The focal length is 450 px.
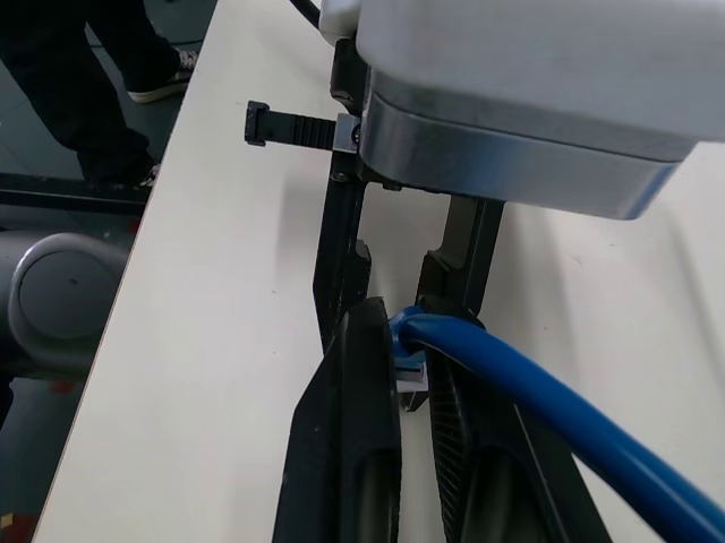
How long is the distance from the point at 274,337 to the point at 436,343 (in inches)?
3.85

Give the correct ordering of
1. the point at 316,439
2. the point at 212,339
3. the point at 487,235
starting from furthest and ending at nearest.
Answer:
1. the point at 212,339
2. the point at 487,235
3. the point at 316,439

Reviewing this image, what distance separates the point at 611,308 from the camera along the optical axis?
165 millimetres

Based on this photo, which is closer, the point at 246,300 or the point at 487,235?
the point at 487,235

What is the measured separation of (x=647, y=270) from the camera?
17.1 centimetres

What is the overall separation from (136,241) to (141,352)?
0.044 m

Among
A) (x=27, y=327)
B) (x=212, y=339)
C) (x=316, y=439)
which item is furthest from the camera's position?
(x=27, y=327)

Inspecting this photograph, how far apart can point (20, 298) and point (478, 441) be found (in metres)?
0.293

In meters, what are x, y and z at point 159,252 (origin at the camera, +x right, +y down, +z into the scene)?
(-0.076, -0.007, 0.171)

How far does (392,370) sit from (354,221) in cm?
6.1

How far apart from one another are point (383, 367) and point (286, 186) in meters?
0.126

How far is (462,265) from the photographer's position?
125mm

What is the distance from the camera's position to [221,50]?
0.207 meters

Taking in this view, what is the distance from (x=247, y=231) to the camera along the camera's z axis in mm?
174

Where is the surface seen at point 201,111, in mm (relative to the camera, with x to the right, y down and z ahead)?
(-69, -70, 195)

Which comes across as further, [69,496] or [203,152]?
[203,152]

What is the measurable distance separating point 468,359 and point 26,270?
29.3 centimetres

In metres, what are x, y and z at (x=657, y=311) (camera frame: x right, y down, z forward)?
(0.112, 0.015, 0.165)

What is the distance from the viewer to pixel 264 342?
0.518ft

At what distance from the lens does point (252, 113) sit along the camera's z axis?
123 mm

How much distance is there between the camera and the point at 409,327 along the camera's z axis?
79 millimetres

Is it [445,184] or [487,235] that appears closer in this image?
[445,184]

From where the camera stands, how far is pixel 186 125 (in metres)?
0.192
